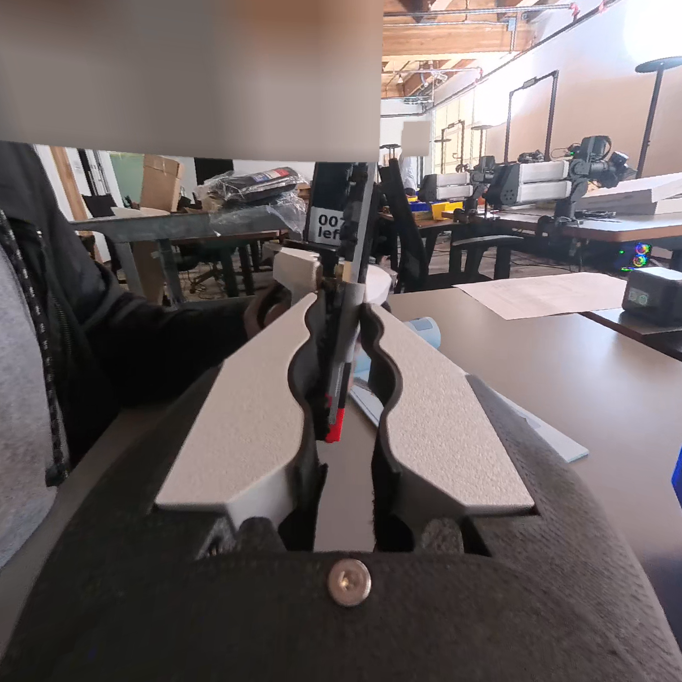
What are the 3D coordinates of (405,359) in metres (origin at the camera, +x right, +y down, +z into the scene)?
(0.018, 0.005, 0.100)

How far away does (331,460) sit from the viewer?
0.28 meters

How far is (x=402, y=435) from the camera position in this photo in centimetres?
7.8

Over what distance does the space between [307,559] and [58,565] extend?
0.04 metres

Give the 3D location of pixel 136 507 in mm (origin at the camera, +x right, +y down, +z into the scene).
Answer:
(-35, 29, 65)

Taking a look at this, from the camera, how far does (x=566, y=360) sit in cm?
39.0

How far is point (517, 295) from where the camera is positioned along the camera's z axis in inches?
23.97

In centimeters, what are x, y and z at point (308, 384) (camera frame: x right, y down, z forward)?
(-1.0, 1.3, 11.1)

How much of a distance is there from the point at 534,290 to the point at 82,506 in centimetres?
69.0

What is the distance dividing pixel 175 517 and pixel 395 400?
51 mm

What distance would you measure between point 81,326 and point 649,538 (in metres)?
0.46

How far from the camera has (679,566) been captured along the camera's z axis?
187 mm

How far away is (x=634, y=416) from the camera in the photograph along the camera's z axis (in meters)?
0.30

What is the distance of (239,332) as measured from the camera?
13.71 inches

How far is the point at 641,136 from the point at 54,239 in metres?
5.16

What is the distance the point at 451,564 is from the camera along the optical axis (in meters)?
0.05

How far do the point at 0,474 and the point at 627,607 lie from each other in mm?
308

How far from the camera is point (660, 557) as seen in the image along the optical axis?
19.1 centimetres
